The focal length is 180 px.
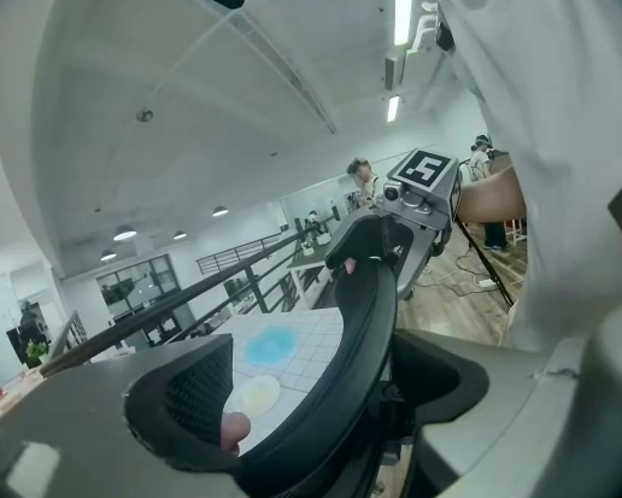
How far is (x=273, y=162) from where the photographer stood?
4881mm

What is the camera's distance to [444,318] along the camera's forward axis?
134.1 centimetres

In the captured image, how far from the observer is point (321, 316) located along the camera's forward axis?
0.78 m

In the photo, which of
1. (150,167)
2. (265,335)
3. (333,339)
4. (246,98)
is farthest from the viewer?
(150,167)

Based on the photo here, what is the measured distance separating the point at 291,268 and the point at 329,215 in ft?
11.68

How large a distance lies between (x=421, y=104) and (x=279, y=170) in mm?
4146

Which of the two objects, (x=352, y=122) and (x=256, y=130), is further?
(x=352, y=122)

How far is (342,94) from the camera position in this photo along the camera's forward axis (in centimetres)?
285.8

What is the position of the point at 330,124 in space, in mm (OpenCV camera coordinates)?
(506, -3064, 3938)

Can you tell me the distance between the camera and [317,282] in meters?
2.92

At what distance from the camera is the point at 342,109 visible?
3.42m

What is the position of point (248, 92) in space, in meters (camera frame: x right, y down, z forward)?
(-0.950, -2.406, 2.167)

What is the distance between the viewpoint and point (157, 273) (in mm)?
4891

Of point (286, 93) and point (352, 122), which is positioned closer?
point (286, 93)

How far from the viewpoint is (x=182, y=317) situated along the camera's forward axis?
19.947ft

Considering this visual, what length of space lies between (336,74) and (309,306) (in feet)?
11.75

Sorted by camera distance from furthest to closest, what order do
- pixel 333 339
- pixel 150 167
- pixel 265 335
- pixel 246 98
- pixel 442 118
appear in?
pixel 442 118 > pixel 150 167 > pixel 246 98 > pixel 265 335 > pixel 333 339

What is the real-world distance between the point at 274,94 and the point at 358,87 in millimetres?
1637

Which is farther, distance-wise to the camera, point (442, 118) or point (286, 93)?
point (442, 118)

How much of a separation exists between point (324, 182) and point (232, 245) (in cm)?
340.0

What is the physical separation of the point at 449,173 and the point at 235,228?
18.691ft

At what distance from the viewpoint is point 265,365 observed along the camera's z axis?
0.56 metres

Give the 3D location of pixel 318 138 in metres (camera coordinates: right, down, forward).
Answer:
(0.231, -3.094, 4.579)
